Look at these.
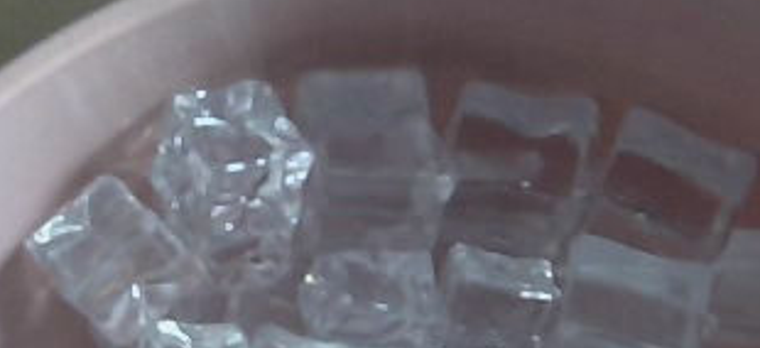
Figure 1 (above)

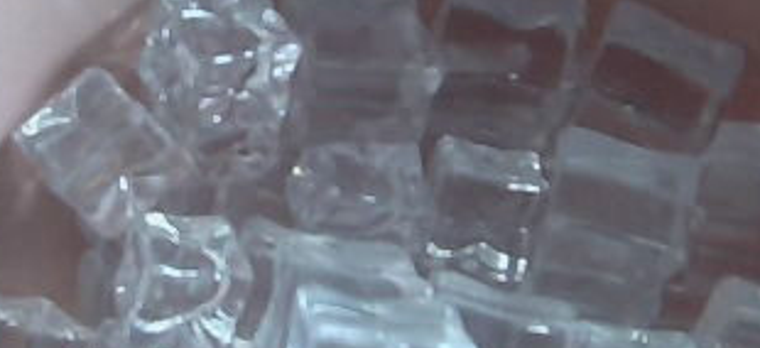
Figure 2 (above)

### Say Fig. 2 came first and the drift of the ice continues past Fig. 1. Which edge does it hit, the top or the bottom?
The bottom.

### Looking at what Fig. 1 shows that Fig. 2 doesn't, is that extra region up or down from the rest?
Up.

